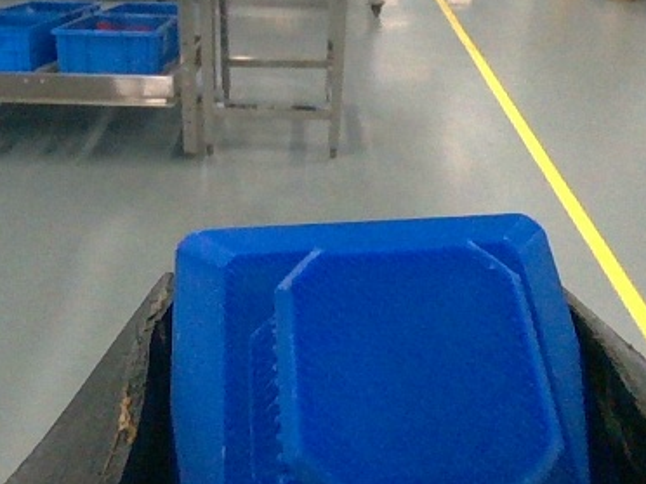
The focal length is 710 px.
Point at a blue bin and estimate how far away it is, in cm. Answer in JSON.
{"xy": [323, 335], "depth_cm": 7.1}
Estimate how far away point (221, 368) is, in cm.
7.0
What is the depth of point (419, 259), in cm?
7.4
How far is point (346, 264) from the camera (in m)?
0.073
